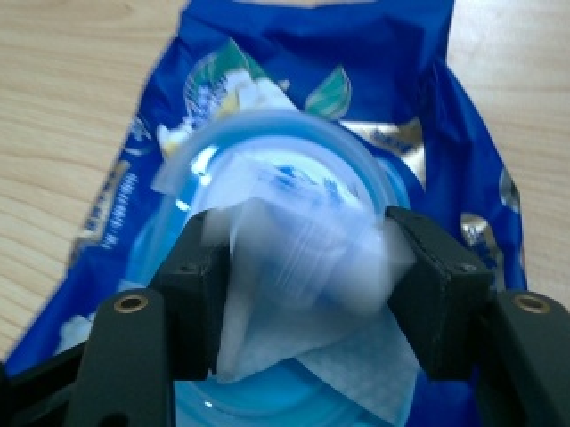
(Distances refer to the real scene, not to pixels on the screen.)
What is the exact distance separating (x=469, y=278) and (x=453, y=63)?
13.9 centimetres

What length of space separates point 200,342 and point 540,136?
0.502 ft

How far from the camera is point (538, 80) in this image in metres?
0.166

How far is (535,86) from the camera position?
6.48 inches

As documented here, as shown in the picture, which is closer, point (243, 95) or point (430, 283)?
point (430, 283)

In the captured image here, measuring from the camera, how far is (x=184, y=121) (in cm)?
13.9

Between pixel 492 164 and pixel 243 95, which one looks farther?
pixel 243 95

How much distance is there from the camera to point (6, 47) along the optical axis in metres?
0.204

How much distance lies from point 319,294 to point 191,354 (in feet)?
0.095

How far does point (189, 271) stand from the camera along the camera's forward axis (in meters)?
0.070

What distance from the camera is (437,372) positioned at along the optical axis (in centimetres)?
7.2

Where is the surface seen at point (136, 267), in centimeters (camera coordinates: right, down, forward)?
(-5.2, 1.9, 13.4)

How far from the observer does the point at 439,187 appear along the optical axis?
13.1 centimetres

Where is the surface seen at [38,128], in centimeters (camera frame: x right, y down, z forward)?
(-11.6, -4.0, 17.7)

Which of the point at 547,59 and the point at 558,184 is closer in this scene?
the point at 558,184

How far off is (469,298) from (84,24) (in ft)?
0.755

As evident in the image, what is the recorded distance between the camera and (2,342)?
13.6 centimetres

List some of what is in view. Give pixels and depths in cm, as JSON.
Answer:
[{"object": "white wipe", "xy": [300, 294], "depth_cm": 8.4}]
